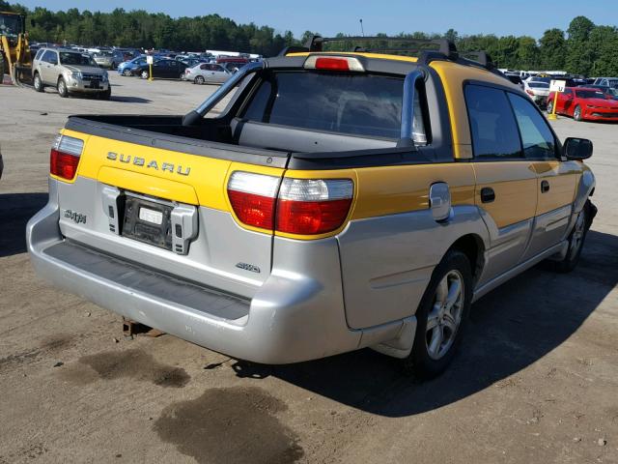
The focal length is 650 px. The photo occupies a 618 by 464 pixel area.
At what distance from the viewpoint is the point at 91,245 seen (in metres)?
3.64

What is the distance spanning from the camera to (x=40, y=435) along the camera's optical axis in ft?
10.1

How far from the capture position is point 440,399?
145 inches

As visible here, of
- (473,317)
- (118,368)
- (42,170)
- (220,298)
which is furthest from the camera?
(42,170)

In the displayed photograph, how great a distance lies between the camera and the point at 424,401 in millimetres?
3656

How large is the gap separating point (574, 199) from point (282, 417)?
372 centimetres

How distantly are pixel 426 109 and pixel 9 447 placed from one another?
9.38ft

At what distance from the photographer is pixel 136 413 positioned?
3.34m

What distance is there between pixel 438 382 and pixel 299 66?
2.28 meters

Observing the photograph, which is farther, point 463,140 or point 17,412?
point 463,140

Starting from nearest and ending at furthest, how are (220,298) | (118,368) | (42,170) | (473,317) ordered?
(220,298)
(118,368)
(473,317)
(42,170)

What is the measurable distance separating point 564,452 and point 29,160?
9621mm

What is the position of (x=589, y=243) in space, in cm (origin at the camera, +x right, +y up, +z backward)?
(337, -13, -780)

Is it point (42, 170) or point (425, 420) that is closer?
point (425, 420)

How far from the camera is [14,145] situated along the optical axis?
39.8 ft

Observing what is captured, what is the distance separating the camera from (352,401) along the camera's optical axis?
3.61 meters

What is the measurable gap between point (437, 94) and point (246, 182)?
5.11 ft

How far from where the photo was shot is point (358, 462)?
3.05 m

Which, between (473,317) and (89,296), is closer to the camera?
(89,296)

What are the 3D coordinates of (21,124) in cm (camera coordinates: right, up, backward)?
(-678, 254, -1530)

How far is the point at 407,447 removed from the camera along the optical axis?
3.20m

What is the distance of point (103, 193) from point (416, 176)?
1.67m

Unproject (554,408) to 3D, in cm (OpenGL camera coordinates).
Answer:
(140, -100, -370)
